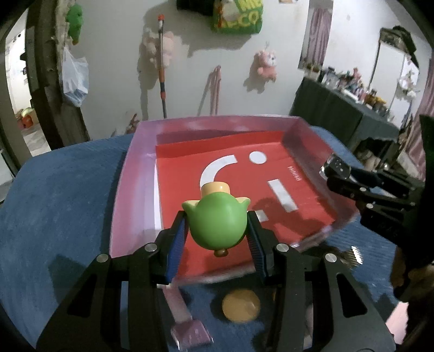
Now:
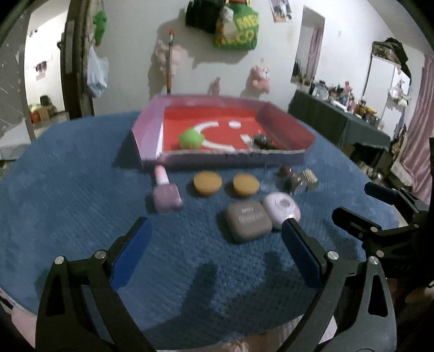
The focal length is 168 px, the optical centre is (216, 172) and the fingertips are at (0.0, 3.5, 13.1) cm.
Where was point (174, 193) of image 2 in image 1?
[202, 336]
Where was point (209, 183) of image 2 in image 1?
[243, 309]
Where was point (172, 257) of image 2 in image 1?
out of view
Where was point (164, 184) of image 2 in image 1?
[185, 322]
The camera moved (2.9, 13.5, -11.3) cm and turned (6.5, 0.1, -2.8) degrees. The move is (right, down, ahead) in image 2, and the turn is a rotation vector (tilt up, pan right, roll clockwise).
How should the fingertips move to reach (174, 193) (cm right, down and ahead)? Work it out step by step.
Same point in image 1: (202, 336)
Lens distortion: too large to triangulate
Depth by eye ≈ 19.4 cm
Right of the camera = (x - centre x) · depth / focal length = (174 - 216) · 19.4 / 168 = -4.8 cm
Down from the camera = (y - centre y) · depth / focal length = (193 - 172) · 19.4 / 168 = 2.4 cm
Offset = (right, down, depth) - fingertips = (-4.8, 2.4, 19.4) - (0.0, 3.5, 13.1) = (-4.8, -1.1, 6.3) cm
Between the fingers? no
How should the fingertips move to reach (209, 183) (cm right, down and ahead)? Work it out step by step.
Same point in image 1: (243, 309)
Lens distortion: too large to triangulate
Depth by eye ≈ 22.0 cm
Right of the camera = (x - centre x) · depth / focal length = (209 - 216) · 22.0 / 168 = -0.9 cm
Down from the camera = (y - centre y) · depth / focal length = (183 - 172) · 22.0 / 168 = 1.4 cm
Offset = (right, down, depth) - fingertips = (-0.9, 1.4, 22.0) - (0.0, 3.5, 13.1) = (-0.9, -2.1, 8.9) cm
Between the fingers? no
